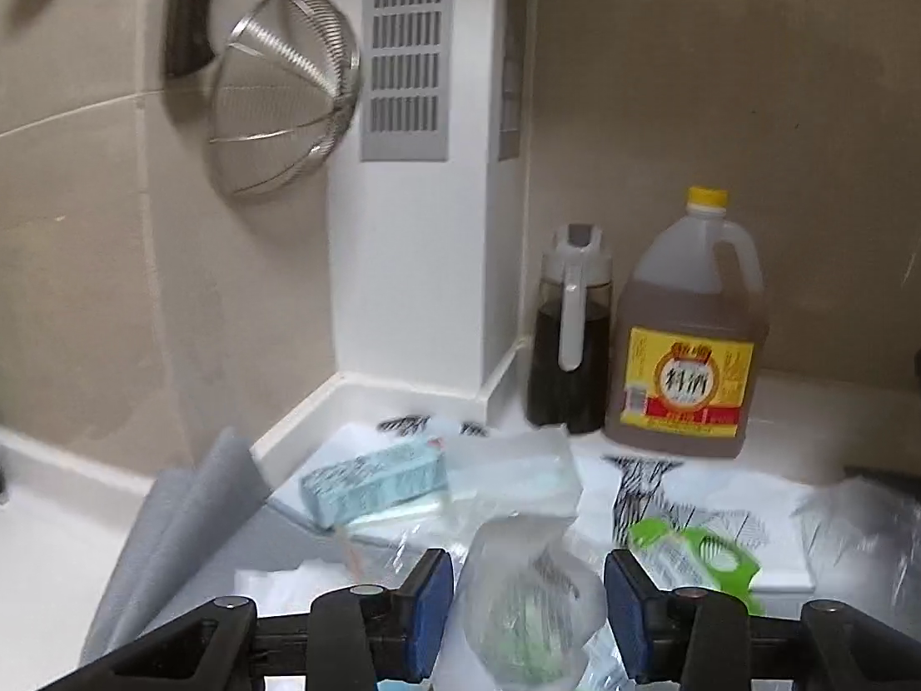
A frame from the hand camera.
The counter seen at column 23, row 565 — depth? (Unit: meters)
0.398 meters.

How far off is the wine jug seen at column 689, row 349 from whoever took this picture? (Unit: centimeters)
56.9 centimeters.

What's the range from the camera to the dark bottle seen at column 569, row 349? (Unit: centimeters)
59.8 centimeters.

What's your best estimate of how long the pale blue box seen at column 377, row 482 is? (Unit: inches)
4.9 inches.

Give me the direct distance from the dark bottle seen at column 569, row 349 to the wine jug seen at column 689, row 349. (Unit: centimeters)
11.7 centimeters.

